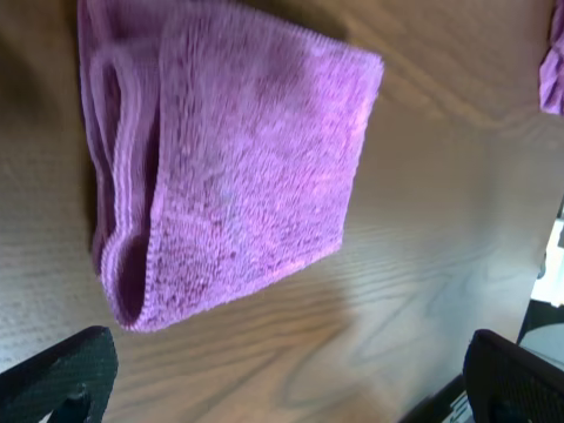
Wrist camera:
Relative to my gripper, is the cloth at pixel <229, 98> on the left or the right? Left.
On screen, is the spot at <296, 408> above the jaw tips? No.
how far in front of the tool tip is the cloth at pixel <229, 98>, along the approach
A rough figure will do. 2 in.
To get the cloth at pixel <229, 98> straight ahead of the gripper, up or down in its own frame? Up.
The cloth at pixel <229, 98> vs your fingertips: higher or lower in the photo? Higher.
